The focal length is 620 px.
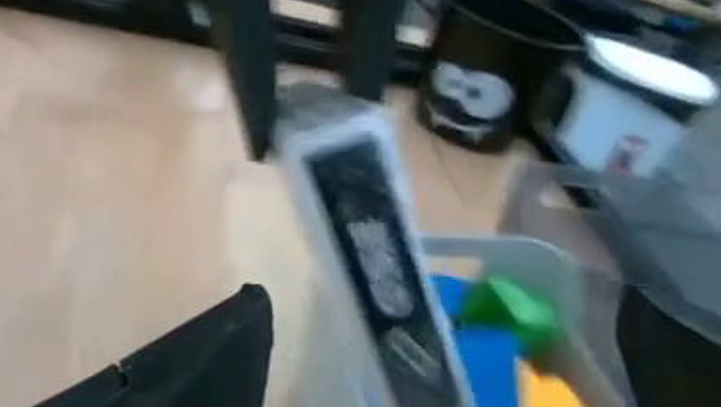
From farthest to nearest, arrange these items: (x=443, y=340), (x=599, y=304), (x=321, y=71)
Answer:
(x=321, y=71) → (x=599, y=304) → (x=443, y=340)

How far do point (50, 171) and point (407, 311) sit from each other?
12.82 inches

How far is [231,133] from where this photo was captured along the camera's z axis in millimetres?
472

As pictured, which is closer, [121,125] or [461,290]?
[461,290]

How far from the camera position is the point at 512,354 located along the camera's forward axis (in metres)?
0.233

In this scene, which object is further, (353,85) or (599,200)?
(599,200)

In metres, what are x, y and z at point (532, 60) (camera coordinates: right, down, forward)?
(0.143, -0.119, 0.510)

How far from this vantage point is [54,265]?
32.2 centimetres

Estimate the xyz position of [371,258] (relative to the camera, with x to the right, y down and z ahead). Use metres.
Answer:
(0.002, 0.010, 0.118)

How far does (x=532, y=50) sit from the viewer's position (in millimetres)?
503

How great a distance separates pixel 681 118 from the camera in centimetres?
196.4

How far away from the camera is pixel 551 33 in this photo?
57.8 centimetres

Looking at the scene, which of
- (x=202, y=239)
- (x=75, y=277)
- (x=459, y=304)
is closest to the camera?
(x=459, y=304)

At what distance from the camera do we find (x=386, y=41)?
139mm

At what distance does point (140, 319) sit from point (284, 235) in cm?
11.0

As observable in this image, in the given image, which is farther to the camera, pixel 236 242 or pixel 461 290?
pixel 236 242

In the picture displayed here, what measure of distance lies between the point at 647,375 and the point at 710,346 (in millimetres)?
17

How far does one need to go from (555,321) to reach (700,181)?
3115 millimetres

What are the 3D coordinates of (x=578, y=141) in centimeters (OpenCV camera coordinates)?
(73.9, -21.1, 207.2)

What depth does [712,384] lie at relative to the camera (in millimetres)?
77

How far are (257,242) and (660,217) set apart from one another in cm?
27.7

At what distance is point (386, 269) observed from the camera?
0.119 metres

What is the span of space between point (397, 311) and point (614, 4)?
9.602 feet
